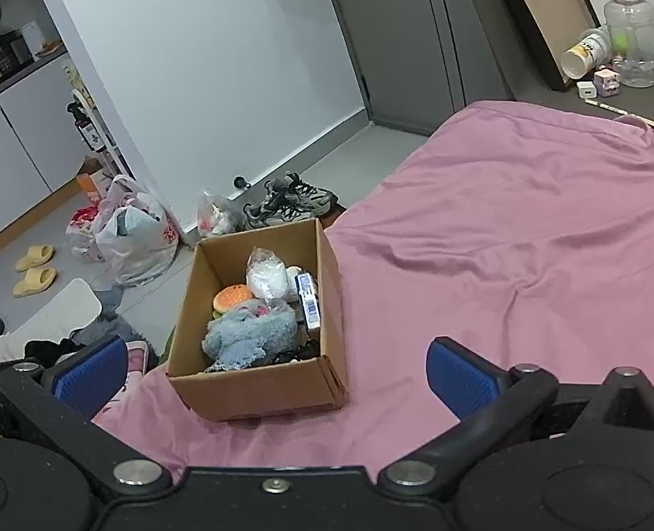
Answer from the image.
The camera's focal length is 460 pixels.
What's the depth of the point at <311, 113> in this frame?
(A) 1.73 m
(B) 0.91 m
Answer: (A)
What's the depth of the point at <185, 15> in this frame?
(A) 0.28 m
(B) 0.59 m
(C) 1.27 m
Answer: (C)
What's the depth of the point at <35, 217> in this frame?
(A) 1.23 m
(B) 0.68 m
(C) 2.23 m
(D) 0.37 m
Answer: (C)
